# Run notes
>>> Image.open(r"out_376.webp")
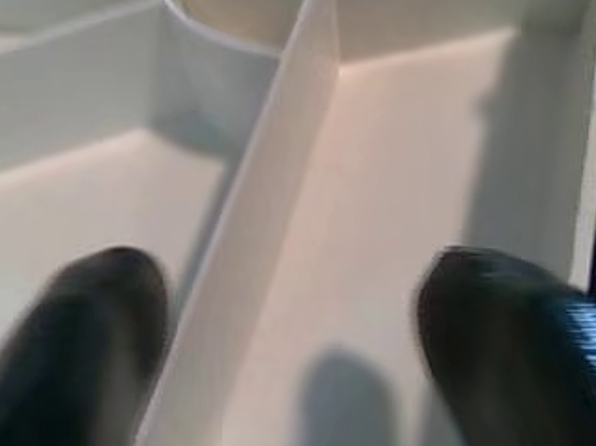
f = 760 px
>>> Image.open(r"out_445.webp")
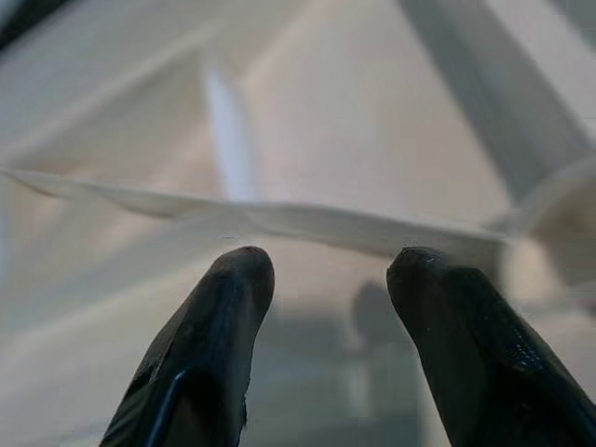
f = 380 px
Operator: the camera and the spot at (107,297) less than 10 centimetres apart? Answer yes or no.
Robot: no
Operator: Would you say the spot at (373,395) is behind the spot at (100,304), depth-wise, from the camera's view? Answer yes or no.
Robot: no
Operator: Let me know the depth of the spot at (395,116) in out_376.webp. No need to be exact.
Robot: roughly 16 centimetres
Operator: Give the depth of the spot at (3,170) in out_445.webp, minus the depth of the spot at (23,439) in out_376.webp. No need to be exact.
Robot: 16 centimetres
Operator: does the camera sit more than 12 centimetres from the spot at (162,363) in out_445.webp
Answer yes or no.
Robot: no
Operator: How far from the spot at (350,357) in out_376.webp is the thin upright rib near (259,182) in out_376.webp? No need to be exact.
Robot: roughly 3 centimetres
